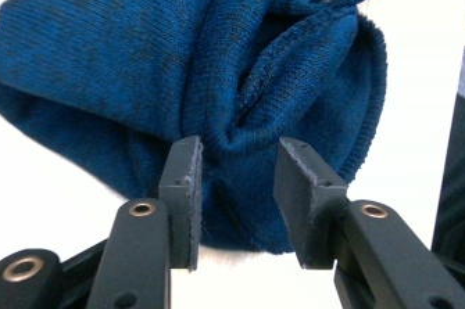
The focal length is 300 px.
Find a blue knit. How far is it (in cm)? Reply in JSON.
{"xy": [122, 64], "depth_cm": 13.3}
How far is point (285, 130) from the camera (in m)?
0.14
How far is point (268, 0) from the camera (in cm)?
14.8
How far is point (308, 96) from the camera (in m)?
0.14
